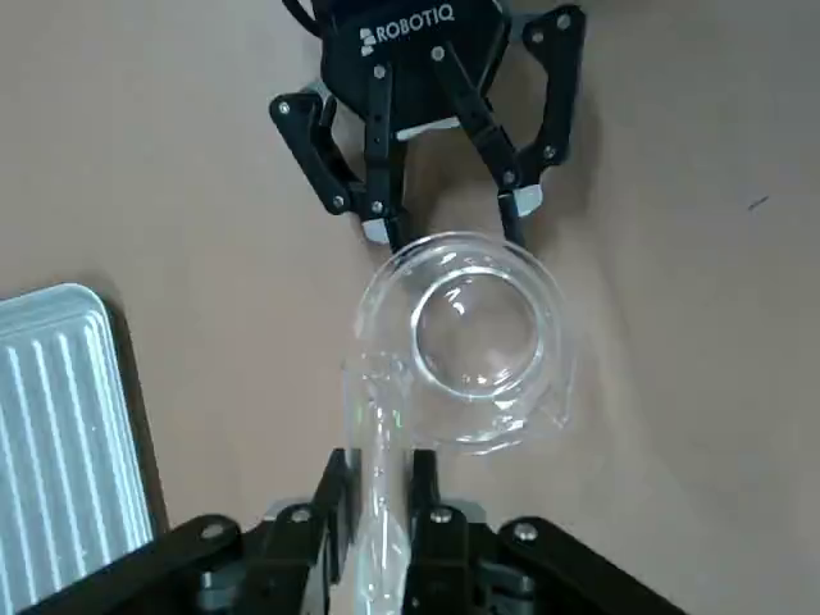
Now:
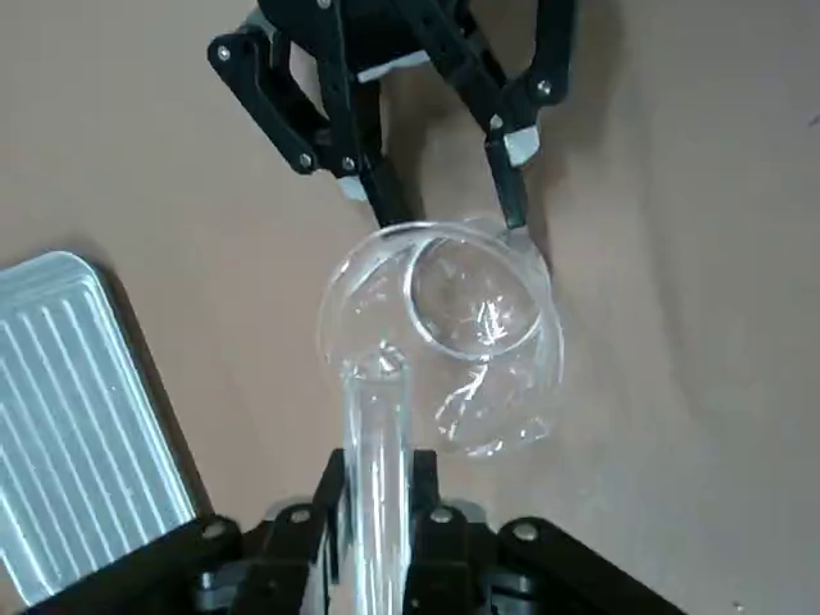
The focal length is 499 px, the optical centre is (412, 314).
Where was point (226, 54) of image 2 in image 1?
[286, 109]
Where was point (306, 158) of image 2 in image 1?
[340, 199]
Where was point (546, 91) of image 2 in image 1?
[550, 155]
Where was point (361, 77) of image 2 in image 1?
[399, 136]
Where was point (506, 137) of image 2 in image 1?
[516, 192]
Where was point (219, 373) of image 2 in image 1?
[211, 415]
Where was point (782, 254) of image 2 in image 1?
[737, 315]
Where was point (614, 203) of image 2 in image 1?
[596, 266]
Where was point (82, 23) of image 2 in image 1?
[141, 93]
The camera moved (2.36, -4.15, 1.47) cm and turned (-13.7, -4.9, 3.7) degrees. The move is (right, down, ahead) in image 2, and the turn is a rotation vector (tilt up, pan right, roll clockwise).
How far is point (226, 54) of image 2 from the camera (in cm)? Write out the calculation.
Same point in image 1: (286, 109)
Lens distortion: small
Without the rotation = (286, 109) rotated by (13.7, 4.9, -3.7) degrees = (298, -34)
Parallax in y = -34 - 54 = -88 px
Pixels from centre = -34 - 314 = -348 px
Depth = (focal length * move down - pixels from centre * move ahead) / parallax = (499 * (-4.15) - (-348) * 1.47) / (-88) = (-2070.85 - (-511.56)) / (-88) = -1559.29 / (-88) = 17.7 cm
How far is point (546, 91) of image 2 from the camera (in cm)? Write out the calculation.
Same point in image 1: (550, 155)
Lens distortion: small
Without the rotation = (550, 155) rotated by (13.7, 4.9, -3.7) degrees = (601, -10)
Parallax in y = -10 - 91 = -101 px
Pixels from centre = -10 - 314 = -324 px
Depth = (focal length * move down - pixels from centre * move ahead) / parallax = (499 * (-4.15) - (-324) * 1.47) / (-101) = (-2070.85 - (-476.28)) / (-101) = -1594.57 / (-101) = 15.8 cm
